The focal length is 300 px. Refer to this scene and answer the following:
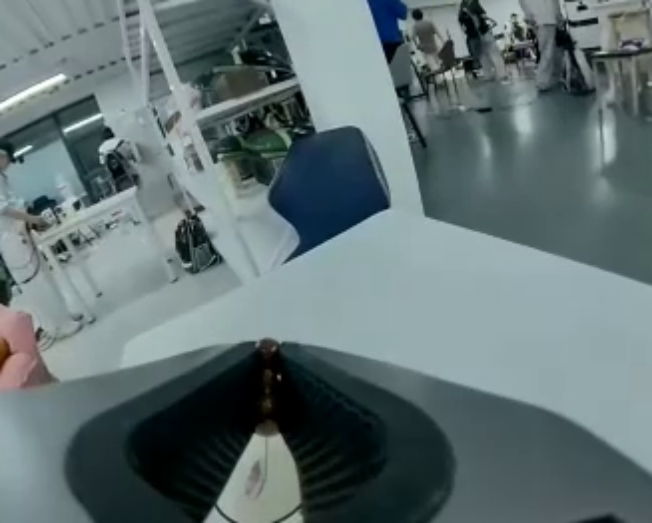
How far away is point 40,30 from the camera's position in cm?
187.1

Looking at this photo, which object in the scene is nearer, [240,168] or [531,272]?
[531,272]

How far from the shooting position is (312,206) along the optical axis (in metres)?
1.009

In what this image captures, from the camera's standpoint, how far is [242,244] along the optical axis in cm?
111.2

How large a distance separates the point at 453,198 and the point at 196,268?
1863 millimetres

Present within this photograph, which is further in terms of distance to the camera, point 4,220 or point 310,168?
point 4,220

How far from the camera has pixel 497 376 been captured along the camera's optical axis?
0.976 feet

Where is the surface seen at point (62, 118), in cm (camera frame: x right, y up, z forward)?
(-390.1, 198.9, 313.0)

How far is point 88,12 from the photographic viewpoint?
209.3cm

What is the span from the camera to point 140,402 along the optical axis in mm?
71

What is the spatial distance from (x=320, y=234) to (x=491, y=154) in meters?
1.673

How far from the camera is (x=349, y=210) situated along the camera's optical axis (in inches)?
36.33

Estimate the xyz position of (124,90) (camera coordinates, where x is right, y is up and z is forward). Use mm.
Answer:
(-3032, 2512, 3461)

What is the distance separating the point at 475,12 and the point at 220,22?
4.638 metres

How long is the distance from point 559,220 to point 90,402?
64.83 inches

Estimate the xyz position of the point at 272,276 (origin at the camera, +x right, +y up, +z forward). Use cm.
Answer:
(-10.3, -3.0, 58.3)

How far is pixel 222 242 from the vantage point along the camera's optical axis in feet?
7.064

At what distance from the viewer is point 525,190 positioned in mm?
1520

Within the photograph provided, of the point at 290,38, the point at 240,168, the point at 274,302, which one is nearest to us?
the point at 274,302

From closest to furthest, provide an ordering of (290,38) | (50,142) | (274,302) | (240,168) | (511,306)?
(511,306), (274,302), (290,38), (240,168), (50,142)

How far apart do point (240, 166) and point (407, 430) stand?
1435 millimetres

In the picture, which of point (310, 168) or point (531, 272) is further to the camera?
point (310, 168)

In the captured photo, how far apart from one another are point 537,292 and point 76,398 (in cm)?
44.2
